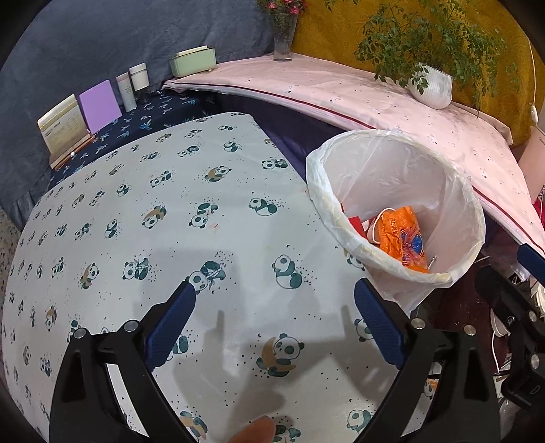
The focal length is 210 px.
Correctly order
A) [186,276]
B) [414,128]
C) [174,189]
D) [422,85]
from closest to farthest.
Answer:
[186,276], [174,189], [414,128], [422,85]

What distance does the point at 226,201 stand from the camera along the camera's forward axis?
9.17 inches

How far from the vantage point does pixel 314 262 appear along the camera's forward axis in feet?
0.590

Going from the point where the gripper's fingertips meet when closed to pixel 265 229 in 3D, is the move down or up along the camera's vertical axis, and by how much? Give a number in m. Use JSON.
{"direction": "up", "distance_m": 0.026}

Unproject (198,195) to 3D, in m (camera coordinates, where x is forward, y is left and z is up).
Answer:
(0.242, 0.091, 0.031)

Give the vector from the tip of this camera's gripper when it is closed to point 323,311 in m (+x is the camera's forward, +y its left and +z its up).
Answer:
(0.021, -0.040, -0.037)

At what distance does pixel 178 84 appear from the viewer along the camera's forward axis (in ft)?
2.142

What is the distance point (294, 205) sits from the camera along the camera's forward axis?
0.736 ft

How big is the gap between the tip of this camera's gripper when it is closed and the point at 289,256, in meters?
0.056

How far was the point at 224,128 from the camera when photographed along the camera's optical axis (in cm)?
36.4

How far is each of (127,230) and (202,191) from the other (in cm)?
10.9

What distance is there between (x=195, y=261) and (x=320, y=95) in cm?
38.2

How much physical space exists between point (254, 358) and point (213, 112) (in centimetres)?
81.3

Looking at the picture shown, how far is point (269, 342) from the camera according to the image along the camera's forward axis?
0.139m

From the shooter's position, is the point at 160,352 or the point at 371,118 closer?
the point at 160,352

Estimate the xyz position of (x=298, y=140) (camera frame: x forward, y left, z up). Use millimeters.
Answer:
(630, -82, 257)

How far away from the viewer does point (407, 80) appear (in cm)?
44.7

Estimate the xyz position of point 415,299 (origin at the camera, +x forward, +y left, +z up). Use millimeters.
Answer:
(185, -160, -88)

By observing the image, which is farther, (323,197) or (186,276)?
(323,197)

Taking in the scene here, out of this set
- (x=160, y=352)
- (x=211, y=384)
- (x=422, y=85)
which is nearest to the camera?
(x=160, y=352)

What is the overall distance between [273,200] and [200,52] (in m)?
0.839

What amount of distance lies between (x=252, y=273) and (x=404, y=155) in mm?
311

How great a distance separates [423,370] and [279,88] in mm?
508

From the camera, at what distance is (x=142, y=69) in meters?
0.605

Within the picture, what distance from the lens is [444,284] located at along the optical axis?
147mm

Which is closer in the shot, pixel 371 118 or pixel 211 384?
pixel 211 384

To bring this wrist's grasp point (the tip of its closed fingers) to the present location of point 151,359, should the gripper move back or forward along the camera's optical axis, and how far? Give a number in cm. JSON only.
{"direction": "back", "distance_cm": 7.4}
